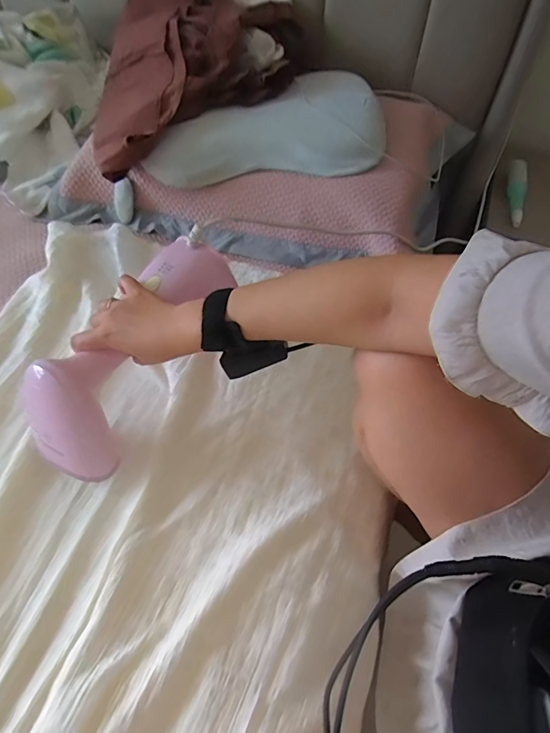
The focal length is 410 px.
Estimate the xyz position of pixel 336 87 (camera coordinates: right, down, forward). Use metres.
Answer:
(0.097, -0.425, 0.631)

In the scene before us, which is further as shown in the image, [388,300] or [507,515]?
[507,515]

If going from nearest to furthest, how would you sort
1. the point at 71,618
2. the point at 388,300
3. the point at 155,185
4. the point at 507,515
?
1. the point at 388,300
2. the point at 507,515
3. the point at 71,618
4. the point at 155,185

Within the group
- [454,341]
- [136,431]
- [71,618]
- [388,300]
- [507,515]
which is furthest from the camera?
[136,431]

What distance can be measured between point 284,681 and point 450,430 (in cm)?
27.6

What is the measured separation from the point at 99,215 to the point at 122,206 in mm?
51

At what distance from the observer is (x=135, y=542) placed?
17.30 inches

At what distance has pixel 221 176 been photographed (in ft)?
2.211

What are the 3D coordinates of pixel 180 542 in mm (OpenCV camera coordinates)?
(-100, 189, 443)

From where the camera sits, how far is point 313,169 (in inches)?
25.22

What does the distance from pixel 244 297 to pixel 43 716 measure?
393 millimetres

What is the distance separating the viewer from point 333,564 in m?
0.427

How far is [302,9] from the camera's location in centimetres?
70.6

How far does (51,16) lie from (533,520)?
1070 millimetres

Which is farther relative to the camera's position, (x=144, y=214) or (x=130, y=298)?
(x=144, y=214)

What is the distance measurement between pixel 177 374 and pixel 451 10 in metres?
0.597

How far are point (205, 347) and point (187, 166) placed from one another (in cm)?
41.9

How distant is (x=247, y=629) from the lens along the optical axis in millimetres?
395

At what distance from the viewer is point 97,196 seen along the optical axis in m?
0.727

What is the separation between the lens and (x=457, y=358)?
0.263 metres

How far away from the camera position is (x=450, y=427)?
1.078 feet

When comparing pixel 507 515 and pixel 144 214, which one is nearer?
pixel 507 515

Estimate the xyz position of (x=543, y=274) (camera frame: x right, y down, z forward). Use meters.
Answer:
(0.151, -0.052, 0.220)
